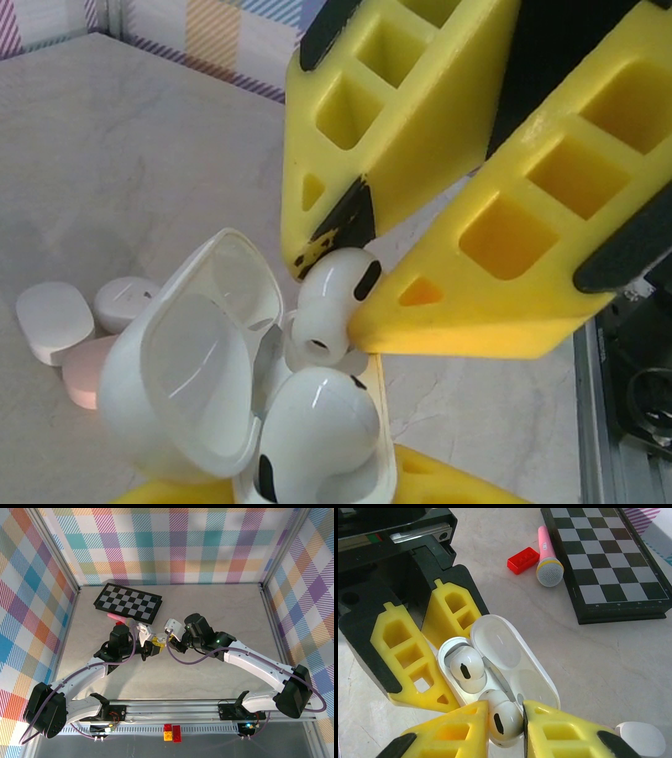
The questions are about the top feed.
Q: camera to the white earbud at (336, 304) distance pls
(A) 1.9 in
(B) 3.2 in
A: (B) 3.2 in
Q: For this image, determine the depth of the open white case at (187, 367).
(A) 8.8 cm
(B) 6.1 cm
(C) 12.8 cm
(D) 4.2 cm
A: (B) 6.1 cm
